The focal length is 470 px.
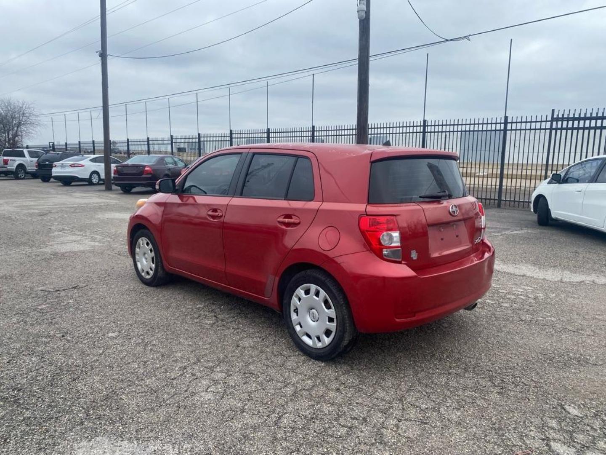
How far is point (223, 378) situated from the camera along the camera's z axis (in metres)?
3.31

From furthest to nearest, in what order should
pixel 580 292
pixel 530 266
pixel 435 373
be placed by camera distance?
pixel 530 266, pixel 580 292, pixel 435 373

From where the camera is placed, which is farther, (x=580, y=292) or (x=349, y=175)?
(x=580, y=292)

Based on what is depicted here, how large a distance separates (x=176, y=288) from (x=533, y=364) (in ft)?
12.1

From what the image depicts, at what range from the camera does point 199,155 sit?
75.0 ft

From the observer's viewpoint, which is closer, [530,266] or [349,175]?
[349,175]

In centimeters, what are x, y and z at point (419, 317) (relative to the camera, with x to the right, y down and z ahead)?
(82, 64, 333)

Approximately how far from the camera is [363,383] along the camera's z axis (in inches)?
129

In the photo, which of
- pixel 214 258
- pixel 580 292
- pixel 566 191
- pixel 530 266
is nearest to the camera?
pixel 214 258

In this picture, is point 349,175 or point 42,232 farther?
point 42,232

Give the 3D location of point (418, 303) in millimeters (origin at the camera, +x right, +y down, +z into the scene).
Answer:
(805, 528, 3285)

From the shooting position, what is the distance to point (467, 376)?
11.1 ft

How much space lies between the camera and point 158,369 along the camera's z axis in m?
3.44

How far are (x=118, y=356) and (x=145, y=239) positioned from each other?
2.04 metres

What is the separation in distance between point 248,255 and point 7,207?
12.1 m

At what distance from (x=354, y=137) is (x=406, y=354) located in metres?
12.9

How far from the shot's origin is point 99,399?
3.05 m

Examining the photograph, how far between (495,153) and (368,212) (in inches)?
457

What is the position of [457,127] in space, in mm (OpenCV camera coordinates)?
(4382, -2832, 13398)

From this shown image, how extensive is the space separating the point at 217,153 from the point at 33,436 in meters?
2.88

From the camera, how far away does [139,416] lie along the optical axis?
2857 millimetres

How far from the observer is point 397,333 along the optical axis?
4141 mm

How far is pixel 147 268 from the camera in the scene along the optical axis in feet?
17.9
